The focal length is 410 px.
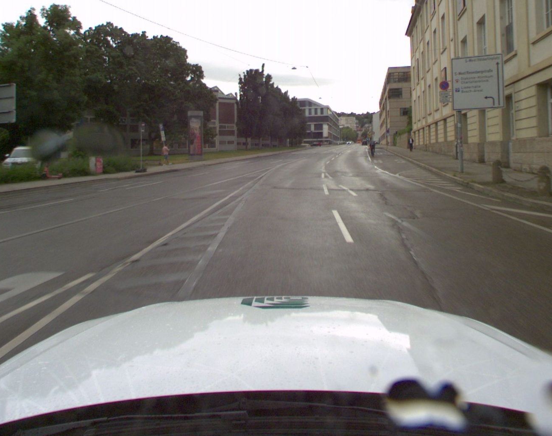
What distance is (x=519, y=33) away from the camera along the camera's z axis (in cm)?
1595

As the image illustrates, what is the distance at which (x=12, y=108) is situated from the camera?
54.5ft

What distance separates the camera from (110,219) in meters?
9.15

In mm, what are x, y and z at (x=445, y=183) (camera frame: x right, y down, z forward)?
(5837, -1221, 14322)

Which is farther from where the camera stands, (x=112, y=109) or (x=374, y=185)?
(x=112, y=109)

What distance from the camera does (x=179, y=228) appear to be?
7.59m

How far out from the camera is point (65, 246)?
6.68m

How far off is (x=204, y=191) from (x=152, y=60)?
51203 mm

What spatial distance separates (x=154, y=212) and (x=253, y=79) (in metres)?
62.6

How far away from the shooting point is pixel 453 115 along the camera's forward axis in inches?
1273

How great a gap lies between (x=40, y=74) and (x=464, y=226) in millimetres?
30321

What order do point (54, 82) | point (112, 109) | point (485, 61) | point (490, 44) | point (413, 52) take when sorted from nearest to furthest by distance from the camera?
1. point (485, 61)
2. point (490, 44)
3. point (54, 82)
4. point (112, 109)
5. point (413, 52)

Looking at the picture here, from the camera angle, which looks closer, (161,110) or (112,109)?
(112,109)

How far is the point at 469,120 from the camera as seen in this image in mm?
24880

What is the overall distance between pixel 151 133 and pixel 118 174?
33709 mm

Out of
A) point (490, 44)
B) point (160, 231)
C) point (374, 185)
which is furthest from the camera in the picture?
point (490, 44)

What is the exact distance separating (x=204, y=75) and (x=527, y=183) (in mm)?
46503

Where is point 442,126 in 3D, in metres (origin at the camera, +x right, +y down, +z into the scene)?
(15.30, -8.31, 37.20)

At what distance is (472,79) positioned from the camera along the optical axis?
54.8 ft

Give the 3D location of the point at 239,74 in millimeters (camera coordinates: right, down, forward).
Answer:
(-6376, -24515, 68010)

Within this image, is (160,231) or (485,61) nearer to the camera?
(160,231)

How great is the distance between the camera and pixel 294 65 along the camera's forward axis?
1391 inches

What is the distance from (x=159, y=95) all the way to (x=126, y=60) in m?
9.74
